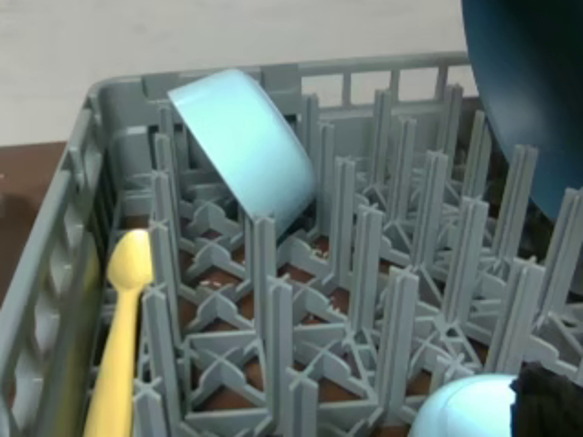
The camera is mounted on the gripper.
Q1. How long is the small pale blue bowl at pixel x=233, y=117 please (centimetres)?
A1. Approximately 10.4 centimetres

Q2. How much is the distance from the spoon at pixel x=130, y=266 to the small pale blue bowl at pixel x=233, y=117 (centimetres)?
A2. Approximately 11.0 centimetres

